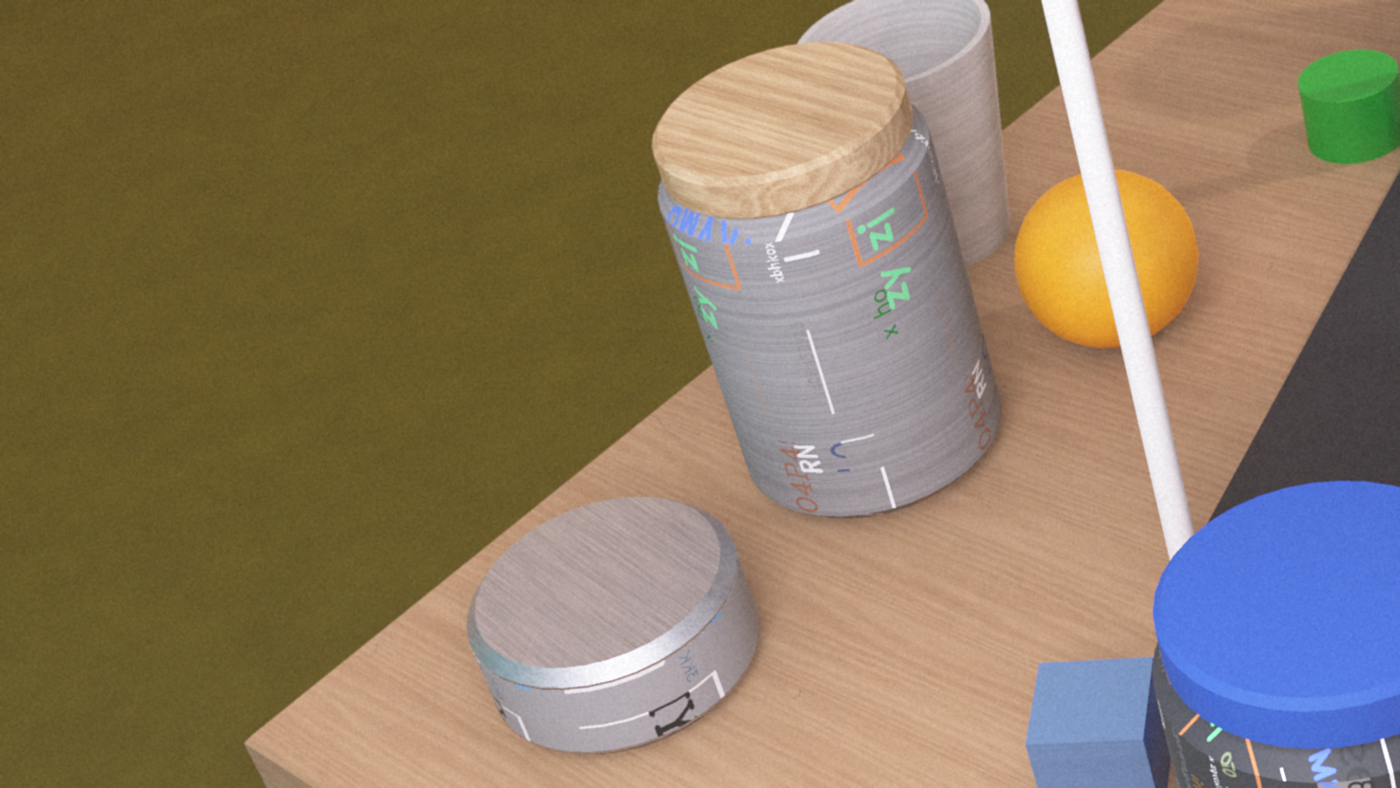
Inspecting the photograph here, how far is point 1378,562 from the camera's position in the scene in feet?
1.930

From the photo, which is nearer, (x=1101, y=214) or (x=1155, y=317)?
(x=1101, y=214)

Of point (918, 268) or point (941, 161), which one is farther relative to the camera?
point (941, 161)

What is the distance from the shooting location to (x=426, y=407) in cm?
229.1

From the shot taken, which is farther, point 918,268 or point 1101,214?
point 918,268

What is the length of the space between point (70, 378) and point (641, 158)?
1.888 ft

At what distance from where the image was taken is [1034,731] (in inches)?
27.66

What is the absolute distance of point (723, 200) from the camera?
2.558 ft

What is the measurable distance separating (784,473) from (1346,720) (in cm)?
30.3

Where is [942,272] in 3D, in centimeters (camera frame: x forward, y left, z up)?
(81.0, -7.4, 3.7)

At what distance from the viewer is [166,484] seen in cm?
230.7

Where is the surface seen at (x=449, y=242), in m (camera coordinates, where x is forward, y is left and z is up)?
(2.509, 0.236, 0.143)

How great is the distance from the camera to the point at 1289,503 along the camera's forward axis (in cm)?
61.2

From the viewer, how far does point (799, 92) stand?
80.5cm

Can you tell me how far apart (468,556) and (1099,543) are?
4.379ft

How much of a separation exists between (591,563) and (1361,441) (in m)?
0.232

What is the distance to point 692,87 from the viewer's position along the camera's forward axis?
82.6 centimetres

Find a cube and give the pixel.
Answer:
(1097, 726)

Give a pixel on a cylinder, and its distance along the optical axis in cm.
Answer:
[1351,106], 91.6 cm
